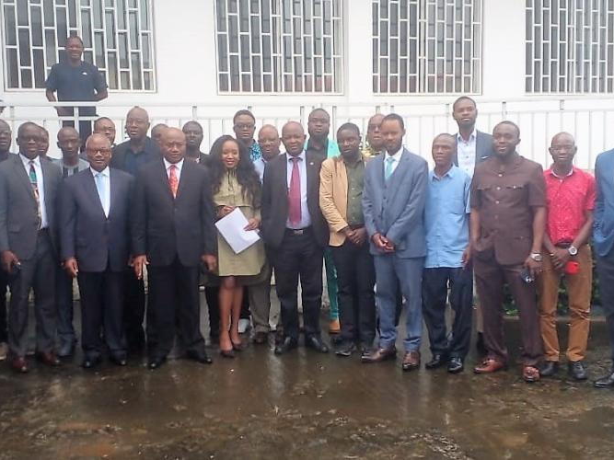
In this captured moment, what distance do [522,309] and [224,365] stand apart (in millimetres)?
2056

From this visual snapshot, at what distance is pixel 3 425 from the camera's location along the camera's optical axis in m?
4.63

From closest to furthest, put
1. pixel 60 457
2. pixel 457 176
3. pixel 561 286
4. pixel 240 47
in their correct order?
pixel 60 457 < pixel 457 176 < pixel 561 286 < pixel 240 47

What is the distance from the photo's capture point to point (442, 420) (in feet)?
15.3

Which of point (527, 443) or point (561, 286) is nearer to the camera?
point (527, 443)

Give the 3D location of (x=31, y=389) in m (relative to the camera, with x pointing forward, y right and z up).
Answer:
(5.27, -1.76, -1.02)

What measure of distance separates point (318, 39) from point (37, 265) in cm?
574

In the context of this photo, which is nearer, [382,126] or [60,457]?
[60,457]

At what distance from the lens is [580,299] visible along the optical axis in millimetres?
5414

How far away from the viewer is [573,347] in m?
5.44

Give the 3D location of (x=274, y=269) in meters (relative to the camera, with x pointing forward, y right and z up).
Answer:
(6.07, -0.24, -0.29)

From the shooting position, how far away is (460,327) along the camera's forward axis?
563 centimetres

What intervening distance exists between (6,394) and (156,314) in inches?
44.7

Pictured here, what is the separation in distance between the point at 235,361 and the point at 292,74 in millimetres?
5258

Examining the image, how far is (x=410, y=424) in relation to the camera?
460cm

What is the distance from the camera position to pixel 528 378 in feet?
17.6

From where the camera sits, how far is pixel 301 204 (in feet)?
19.4

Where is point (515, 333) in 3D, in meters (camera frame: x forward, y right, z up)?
(6.67, 1.66, -0.83)

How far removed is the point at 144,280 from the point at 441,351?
233 cm

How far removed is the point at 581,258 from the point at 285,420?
7.18 feet

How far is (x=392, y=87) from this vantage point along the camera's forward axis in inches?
425

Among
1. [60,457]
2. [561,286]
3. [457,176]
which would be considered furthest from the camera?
[561,286]

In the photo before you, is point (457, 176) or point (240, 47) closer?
point (457, 176)
